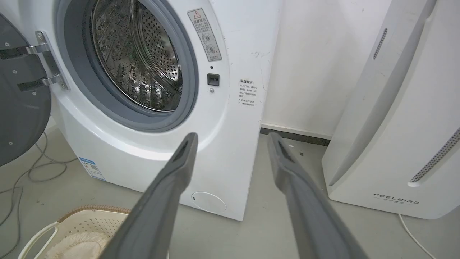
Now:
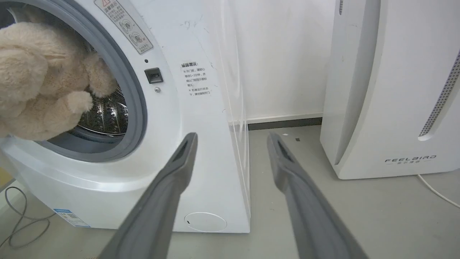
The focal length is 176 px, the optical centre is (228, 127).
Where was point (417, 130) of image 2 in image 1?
[409, 176]
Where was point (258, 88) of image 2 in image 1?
[280, 98]
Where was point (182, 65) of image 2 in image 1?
[240, 80]
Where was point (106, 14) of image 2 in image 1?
[194, 24]
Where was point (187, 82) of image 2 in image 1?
[240, 94]
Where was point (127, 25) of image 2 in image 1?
[207, 37]
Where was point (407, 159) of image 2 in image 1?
[393, 198]
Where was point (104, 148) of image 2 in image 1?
[145, 119]
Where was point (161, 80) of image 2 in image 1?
[217, 84]
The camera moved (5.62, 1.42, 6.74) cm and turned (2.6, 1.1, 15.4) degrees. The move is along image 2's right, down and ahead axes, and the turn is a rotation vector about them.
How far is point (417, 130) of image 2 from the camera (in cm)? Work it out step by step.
Match in image 1: (409, 176)
Lens distortion: too large to triangulate
Depth ≈ 42.9 cm
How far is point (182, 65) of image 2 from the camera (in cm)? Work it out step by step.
Match in image 1: (240, 80)
Lens distortion: small
Corrected for the turn = (240, 80) rotated by (-2.6, -1.1, -15.4) degrees = (225, 87)
Shift in x = 225 - 182 = 43 px
Pixels from centre = 225 - 228 = -3 px
Depth = (focal length × move right - pixels from centre × move ahead) / shift = (176 × 5.62 - (-3) × 6.74) / 43 = (989.12 - (-20.22)) / 43 = 1009.34 / 43 = 23.5 cm
